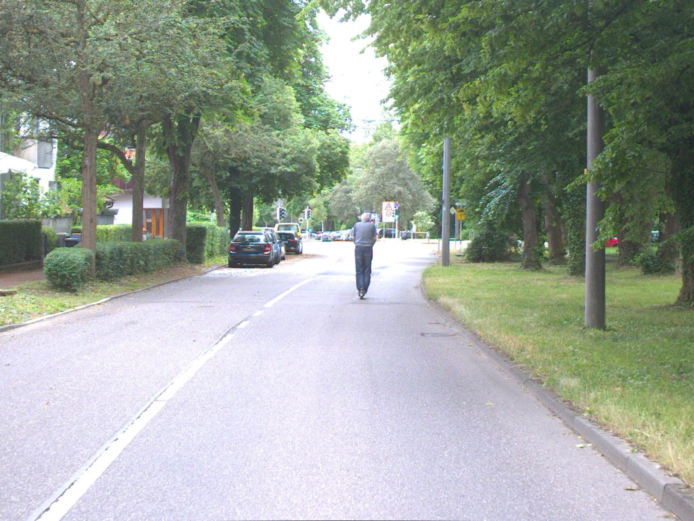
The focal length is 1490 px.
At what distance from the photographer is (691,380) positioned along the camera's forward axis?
1455cm

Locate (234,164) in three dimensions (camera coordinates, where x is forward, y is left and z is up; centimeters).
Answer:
(7619, 576, 487)

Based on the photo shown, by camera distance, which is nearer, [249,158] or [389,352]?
[389,352]

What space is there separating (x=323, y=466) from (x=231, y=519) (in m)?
1.77

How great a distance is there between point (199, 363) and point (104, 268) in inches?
707

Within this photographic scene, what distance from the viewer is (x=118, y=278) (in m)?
35.4

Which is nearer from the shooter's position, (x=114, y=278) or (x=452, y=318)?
(x=452, y=318)

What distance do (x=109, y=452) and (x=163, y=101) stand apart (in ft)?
85.6

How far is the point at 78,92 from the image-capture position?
3444 centimetres

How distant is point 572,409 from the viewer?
11855 millimetres

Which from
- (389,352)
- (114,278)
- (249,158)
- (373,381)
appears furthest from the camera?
(249,158)

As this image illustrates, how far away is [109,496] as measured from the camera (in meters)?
8.43

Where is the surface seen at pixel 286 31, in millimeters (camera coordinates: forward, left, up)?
(52824, 2149, 8068)

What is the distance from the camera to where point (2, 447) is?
10117 millimetres

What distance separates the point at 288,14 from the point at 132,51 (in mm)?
20566

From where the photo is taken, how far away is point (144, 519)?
7838mm

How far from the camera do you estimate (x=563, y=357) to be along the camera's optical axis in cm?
1561

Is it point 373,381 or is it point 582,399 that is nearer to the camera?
point 582,399

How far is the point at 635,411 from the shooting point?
36.6ft

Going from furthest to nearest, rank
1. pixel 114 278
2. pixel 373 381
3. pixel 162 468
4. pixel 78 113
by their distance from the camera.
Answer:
pixel 78 113
pixel 114 278
pixel 373 381
pixel 162 468

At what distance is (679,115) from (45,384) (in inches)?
452

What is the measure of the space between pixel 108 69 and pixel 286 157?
39558 millimetres

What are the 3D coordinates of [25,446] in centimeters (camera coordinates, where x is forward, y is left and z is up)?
(1023, 221, -128)
